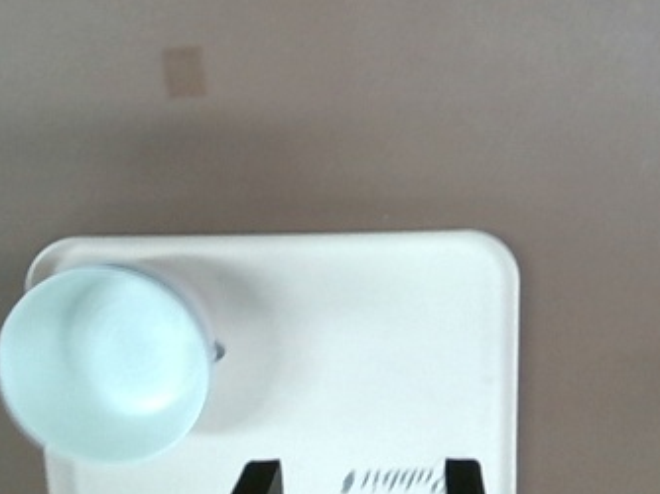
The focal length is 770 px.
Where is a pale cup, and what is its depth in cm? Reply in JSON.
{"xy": [105, 363], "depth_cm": 47.4}
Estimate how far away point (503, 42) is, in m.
0.459
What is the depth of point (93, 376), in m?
0.473
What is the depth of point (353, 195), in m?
0.474
